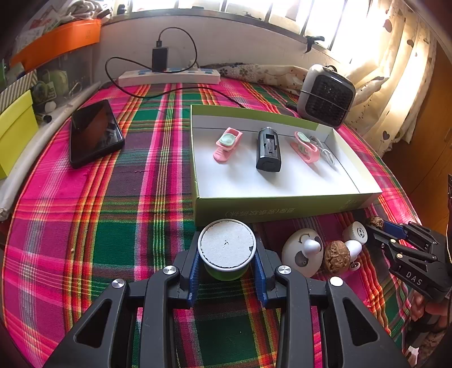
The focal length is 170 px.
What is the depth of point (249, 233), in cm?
10.4
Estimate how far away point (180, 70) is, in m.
0.350
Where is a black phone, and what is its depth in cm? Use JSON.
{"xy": [96, 136], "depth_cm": 16.8}
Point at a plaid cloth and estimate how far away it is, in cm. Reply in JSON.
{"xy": [118, 216], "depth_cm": 12.5}
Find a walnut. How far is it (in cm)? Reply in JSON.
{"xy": [336, 254], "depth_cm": 11.4}
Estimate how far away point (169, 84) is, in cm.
33.6
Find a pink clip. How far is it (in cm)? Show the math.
Position in the image: (228, 142)
Edges: (218, 139), (234, 150)
Span in the image = sqrt((234 - 218)^2 + (150 - 139)^2) = 19 px
Actual span: about 2.0 cm
Depth = focal length * actual span / span in the image = 170 * 2.0 / 19 = 17.9 cm
